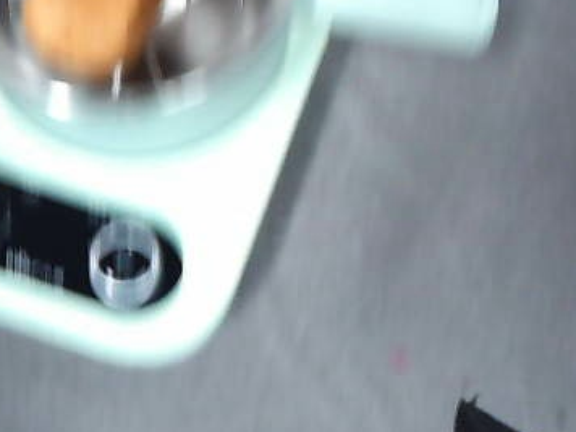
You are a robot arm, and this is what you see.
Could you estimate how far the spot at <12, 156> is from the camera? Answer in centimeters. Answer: 35.3 cm, roughly.
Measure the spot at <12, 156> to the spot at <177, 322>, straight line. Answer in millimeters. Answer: My estimate is 117 mm.
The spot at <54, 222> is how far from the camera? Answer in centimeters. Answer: Roughly 34.6 cm from the viewpoint.
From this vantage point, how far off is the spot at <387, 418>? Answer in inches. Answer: Estimated at 15.7 in.
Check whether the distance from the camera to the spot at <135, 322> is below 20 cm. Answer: No
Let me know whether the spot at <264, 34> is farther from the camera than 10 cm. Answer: Yes
